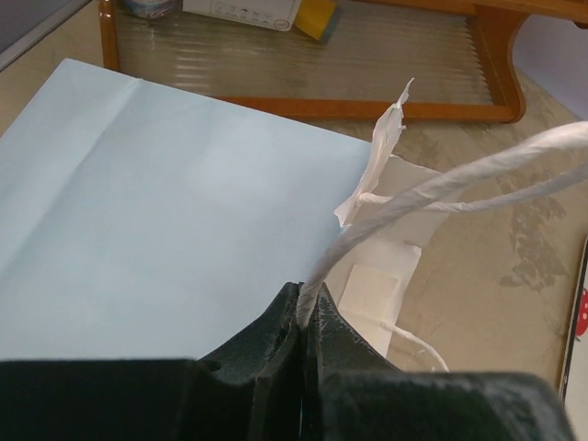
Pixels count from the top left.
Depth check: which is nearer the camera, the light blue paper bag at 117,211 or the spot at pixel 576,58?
the light blue paper bag at 117,211
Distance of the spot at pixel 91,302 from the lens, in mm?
approximately 284 mm
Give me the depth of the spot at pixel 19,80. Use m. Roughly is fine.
approximately 0.36 m
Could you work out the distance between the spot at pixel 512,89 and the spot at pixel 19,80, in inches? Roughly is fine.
approximately 22 in
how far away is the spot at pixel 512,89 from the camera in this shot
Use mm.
approximately 505 mm
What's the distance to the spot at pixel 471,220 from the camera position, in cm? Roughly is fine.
approximately 46 cm
